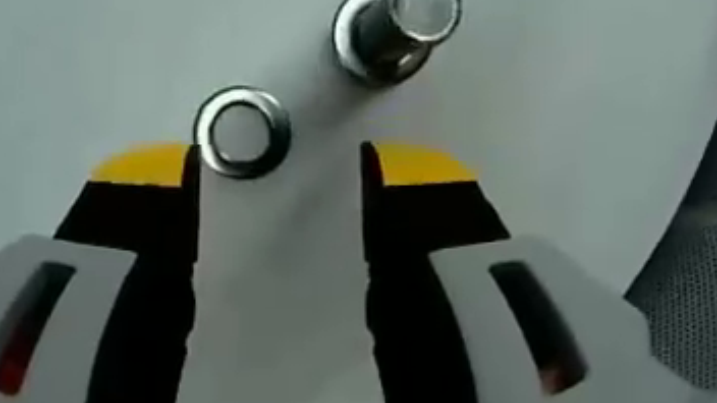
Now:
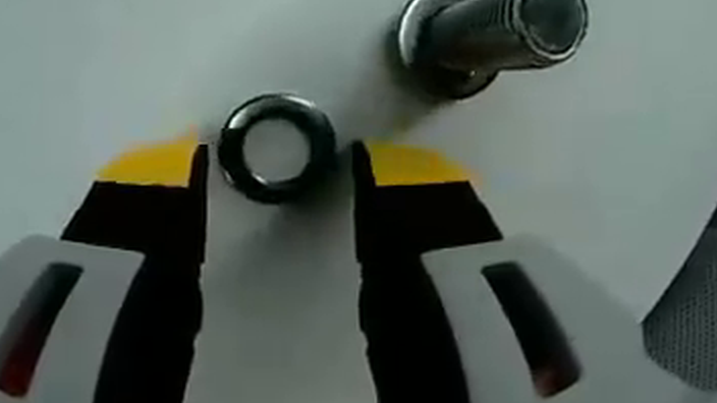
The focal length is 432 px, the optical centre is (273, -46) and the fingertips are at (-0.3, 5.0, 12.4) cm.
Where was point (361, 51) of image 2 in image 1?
[311, 46]
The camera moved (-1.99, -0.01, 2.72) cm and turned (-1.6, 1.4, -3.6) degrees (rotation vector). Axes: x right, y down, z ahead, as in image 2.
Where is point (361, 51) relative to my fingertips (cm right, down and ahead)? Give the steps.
Match in image 1: (311, 46)
Lens distortion: small
With the camera's turn undone = (311, 46) rotated by (1.6, -1.4, 3.6) degrees = (295, 35)
Parallax in x = 295 - 361 = -66 px
Pixels from centre = 295 - 273 = 22 px
Depth = (focal length * move right - pixels from centre * move ahead) / parallax = (432 * (-1.99) - 22 * 2.72) / (-66) = (-859.68 - 59.84) / (-66) = -919.52 / (-66) = 13.9 cm
Right of the camera = (x - centre x) * depth / focal length = (361 - 273) * 13.9 / 432 = 2.8 cm
Down from the camera = (y - centre y) * depth / focal length = (51 - (-46)) * 13.9 / 432 = 3.1 cm
From the fingertips = (right, down, depth) - fingertips = (2.8, 3.1, 13.9) - (-0.3, 5.0, 12.4) = (3.1, -1.9, 1.5) cm
Would closing now pinch that exact spot? no
